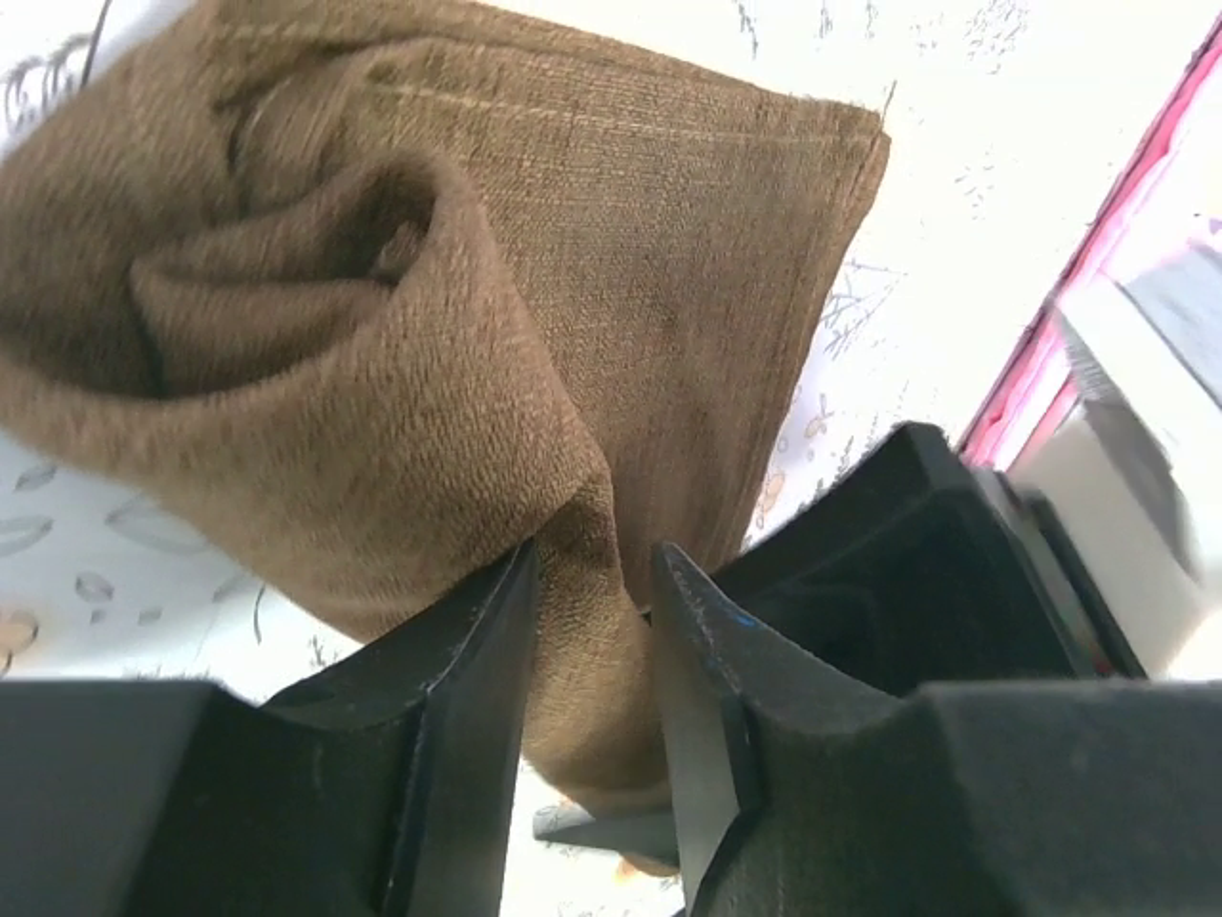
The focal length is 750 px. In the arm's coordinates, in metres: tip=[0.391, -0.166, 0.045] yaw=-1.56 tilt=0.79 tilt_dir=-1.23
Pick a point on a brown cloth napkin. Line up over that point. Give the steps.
Brown cloth napkin: pixel (384, 281)
Spot straight below the gripper: (584, 552)
Gap right in the picture ≈ -0.022 m
Gap up in the picture ≈ 0.057 m
Picture right, in the arm's axes = (cos(yaw), sin(yaw)) = (cos(-1.56), sin(-1.56)) = (0.011, -1.000)
Picture up, in the arm's axes = (-sin(yaw), cos(yaw)) = (1.000, 0.011)
Move = gap right · picture right + gap up · picture up = -0.022 · (0.011, -1.000) + 0.057 · (1.000, 0.011) = (0.057, 0.023) m
Goal = tip + move = (0.391, -0.166) + (0.057, 0.023) = (0.448, -0.143) m
Distance to move = √(0.057² + 0.023²) = 0.061 m
Lined up before moving (within 0.02 m)? 0.061 ≥ 0.02, so no
